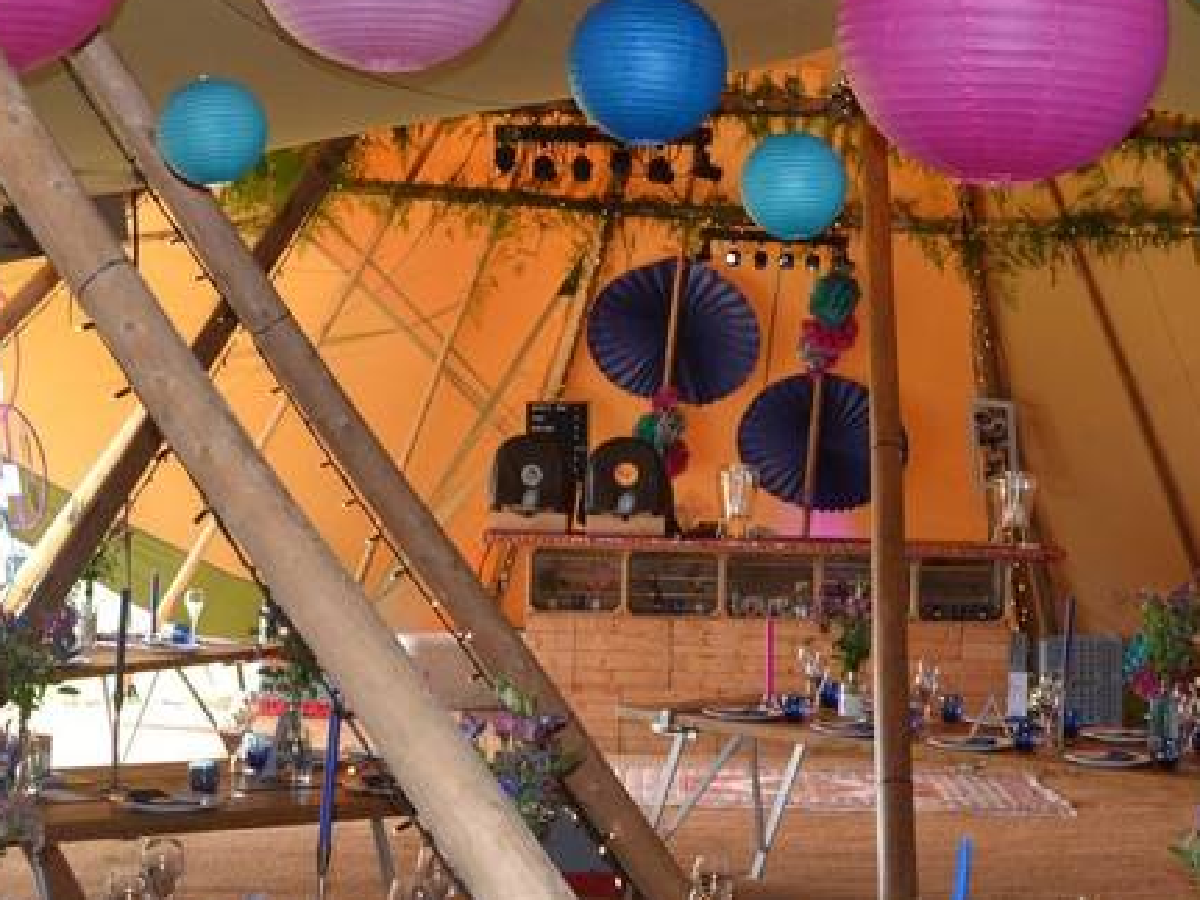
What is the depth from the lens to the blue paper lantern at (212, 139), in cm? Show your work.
Edge pixels: (155, 132), (270, 132)
Physical size parallel to the image plane ~ 22.4 cm
Apparent size = 270 - 155 = 115 px
Focal length ~ 2470 px
Depth = focal length * physical size / apparent size = 2470 * 22.4 / 115 = 481.1 cm
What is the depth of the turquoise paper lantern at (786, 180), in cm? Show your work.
Edge pixels: (793, 130), (793, 242)
Physical size parallel to the image plane ~ 24.9 cm
Apparent size = 242 - 130 = 112 px
Depth = focal length * physical size / apparent size = 2470 * 24.9 / 112 = 549.1 cm
